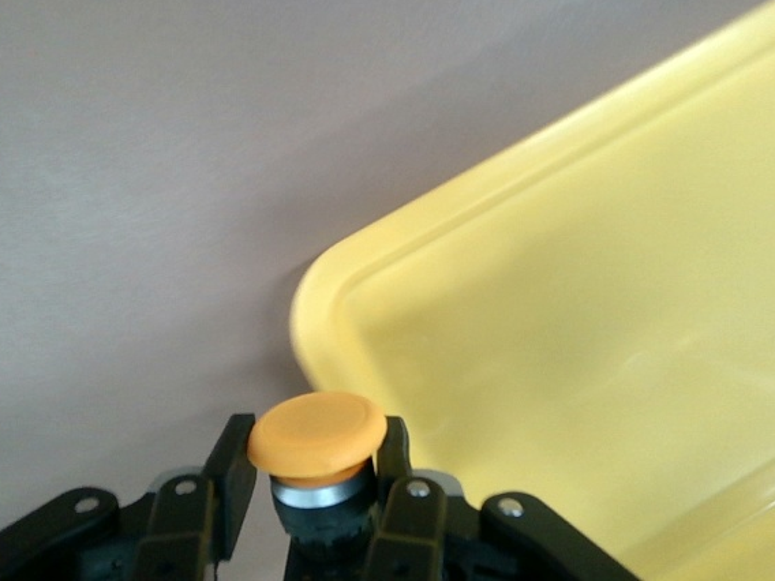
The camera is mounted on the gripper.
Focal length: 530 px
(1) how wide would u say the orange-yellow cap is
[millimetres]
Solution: About 35 millimeters.
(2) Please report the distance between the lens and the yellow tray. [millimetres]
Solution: About 254 millimeters.
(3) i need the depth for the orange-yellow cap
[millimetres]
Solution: About 134 millimeters.
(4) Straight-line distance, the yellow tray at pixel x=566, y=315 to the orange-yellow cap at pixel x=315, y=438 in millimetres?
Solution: About 165 millimeters.
